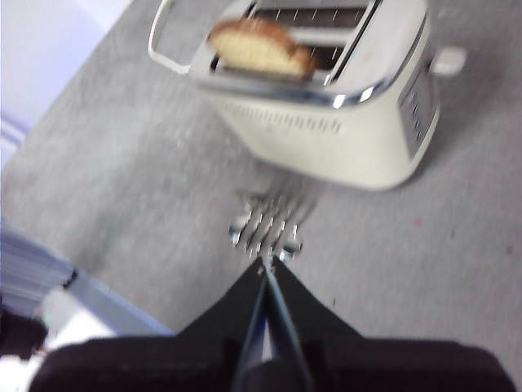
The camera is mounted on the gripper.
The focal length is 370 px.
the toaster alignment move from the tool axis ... 81 millimetres right, 10 millimetres up
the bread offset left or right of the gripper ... 8 millimetres left
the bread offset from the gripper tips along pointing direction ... 267 millimetres
